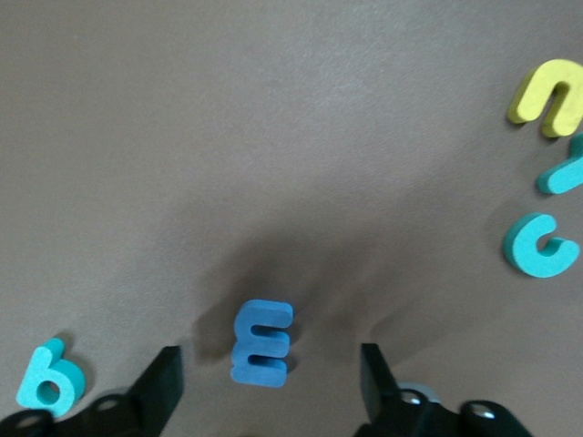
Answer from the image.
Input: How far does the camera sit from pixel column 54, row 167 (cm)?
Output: Around 14.9cm.
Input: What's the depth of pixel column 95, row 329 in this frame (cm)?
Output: Around 15.9cm.
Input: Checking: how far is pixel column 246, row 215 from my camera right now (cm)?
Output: Around 14.7cm.
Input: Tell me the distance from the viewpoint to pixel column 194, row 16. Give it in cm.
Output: Around 13.6cm.
